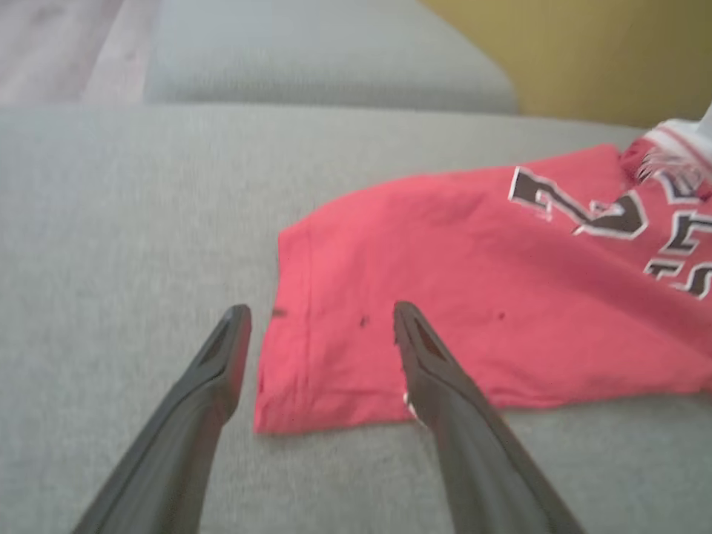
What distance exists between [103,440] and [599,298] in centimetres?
23.3

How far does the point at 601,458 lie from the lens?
15.8cm

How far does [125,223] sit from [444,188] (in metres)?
0.18

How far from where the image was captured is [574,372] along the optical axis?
6.64 inches

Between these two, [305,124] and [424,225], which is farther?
[305,124]

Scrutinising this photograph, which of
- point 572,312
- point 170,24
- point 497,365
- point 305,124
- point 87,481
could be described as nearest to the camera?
point 87,481

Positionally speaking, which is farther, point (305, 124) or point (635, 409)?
point (305, 124)

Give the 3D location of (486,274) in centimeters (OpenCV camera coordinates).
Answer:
(6.7, 0.4, 19.4)

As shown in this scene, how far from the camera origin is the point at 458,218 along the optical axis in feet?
0.66

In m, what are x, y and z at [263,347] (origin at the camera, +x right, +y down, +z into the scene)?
(-0.038, 0.034, 0.147)

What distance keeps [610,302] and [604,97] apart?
0.52 m

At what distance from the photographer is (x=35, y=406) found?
0.12 meters

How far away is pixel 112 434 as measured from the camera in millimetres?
121

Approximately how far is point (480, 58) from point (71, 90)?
1.09m

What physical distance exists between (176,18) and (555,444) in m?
0.66

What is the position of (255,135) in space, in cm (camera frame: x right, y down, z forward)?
(-7.7, -10.1, 27.6)

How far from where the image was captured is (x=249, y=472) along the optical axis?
0.408 feet

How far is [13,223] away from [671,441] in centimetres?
34.5

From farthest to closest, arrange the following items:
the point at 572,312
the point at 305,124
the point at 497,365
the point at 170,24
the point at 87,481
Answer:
the point at 170,24
the point at 305,124
the point at 572,312
the point at 497,365
the point at 87,481

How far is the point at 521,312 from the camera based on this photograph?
187 mm

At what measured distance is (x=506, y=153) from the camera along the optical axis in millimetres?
324

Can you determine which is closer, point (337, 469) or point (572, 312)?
point (337, 469)

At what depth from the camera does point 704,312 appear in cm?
19.0
